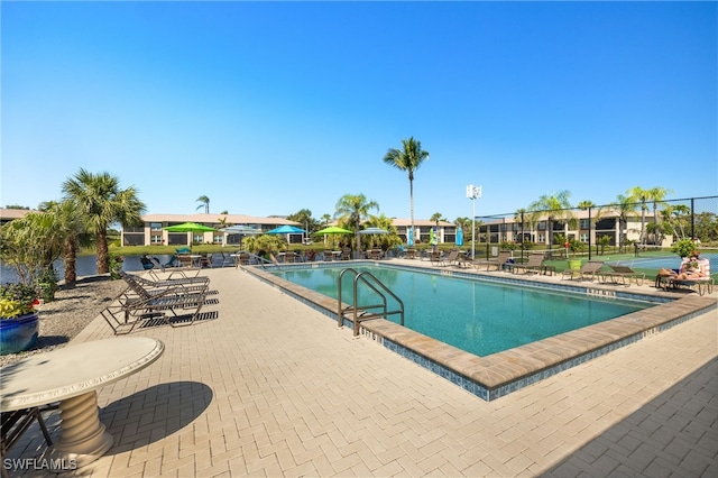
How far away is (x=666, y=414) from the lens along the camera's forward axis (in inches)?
114

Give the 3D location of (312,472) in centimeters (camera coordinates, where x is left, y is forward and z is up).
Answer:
(33, 221, -167)

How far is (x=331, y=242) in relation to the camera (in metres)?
24.0

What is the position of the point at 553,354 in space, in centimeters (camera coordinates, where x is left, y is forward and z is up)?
(-242, 385, -143)

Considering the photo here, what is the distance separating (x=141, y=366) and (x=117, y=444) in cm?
75

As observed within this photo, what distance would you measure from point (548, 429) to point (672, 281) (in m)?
9.34

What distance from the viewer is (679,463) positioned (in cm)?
227

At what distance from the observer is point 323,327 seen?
19.8 feet

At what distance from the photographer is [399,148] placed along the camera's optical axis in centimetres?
2606

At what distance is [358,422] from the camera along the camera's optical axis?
9.27 ft

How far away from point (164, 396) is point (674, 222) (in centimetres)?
4028

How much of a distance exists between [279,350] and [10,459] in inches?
111

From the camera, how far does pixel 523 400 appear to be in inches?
127

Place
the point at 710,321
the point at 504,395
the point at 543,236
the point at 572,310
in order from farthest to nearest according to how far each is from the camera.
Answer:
1. the point at 543,236
2. the point at 572,310
3. the point at 710,321
4. the point at 504,395

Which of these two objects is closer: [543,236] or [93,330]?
[93,330]

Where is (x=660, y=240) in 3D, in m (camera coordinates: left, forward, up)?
(-35.37, 36.31, -0.20)

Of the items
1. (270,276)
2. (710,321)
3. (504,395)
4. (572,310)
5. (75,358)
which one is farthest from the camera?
(270,276)

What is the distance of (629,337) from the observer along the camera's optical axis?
15.7 feet

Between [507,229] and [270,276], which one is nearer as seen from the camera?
[270,276]

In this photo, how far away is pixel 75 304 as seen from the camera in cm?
820

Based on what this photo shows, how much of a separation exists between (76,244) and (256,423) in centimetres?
1398

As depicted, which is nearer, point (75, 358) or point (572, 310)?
point (75, 358)

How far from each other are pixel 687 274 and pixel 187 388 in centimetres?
1182
